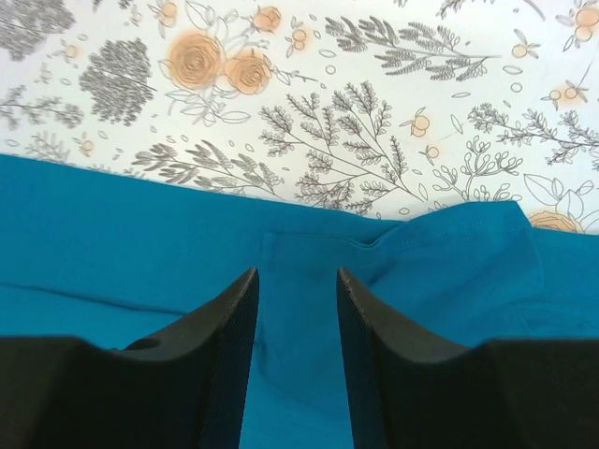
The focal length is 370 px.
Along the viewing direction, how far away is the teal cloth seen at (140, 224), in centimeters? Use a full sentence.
The range from the camera to the teal cloth seen at (140, 224) is 25.6 centimeters.
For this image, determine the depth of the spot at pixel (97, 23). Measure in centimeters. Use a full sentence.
The range from the camera to the spot at pixel (97, 23) is 26.7 centimeters.
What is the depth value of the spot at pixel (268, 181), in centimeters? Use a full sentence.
In camera coordinates, the spot at pixel (268, 181) has a depth of 24.9 centimeters.
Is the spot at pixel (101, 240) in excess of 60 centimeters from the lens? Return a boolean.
False
